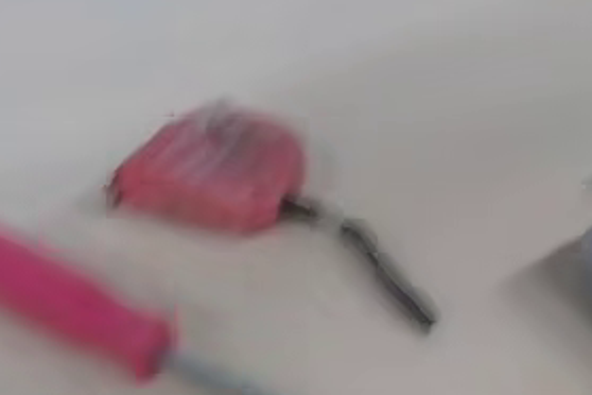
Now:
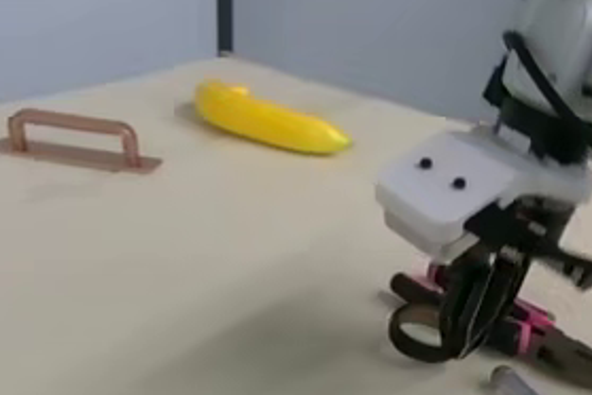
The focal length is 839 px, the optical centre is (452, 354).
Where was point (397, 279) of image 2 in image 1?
out of view
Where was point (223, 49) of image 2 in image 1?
out of view
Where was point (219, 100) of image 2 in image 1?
out of view
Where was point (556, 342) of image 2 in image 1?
out of view
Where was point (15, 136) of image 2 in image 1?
out of view
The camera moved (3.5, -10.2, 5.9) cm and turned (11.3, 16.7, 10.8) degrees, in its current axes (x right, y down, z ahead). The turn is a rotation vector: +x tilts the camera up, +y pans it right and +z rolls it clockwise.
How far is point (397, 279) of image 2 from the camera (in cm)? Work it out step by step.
In image 1: out of view, so can't triangulate
Depth by eye: about 50.9 cm
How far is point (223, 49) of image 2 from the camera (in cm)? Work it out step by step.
In image 1: out of view, so can't triangulate
Depth by eye: about 104.6 cm
